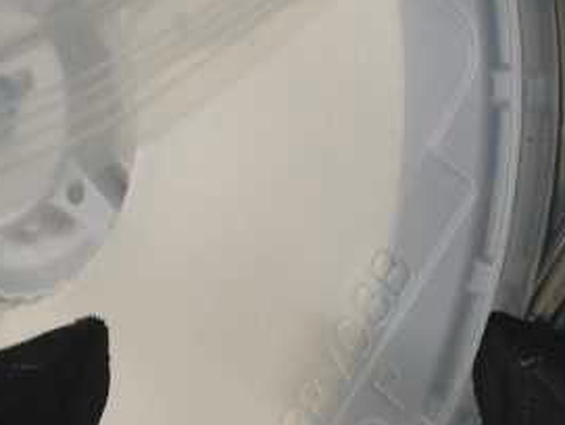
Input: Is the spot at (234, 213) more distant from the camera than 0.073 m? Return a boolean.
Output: True
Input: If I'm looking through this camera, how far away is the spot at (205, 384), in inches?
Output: Its depth is about 7.2 in.
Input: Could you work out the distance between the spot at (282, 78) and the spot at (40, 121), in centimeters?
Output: About 4.3 cm, straight-line.
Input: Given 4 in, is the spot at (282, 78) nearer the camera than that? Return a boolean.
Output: False
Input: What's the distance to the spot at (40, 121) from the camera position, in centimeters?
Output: The camera is 19.9 cm from the spot at (40, 121).
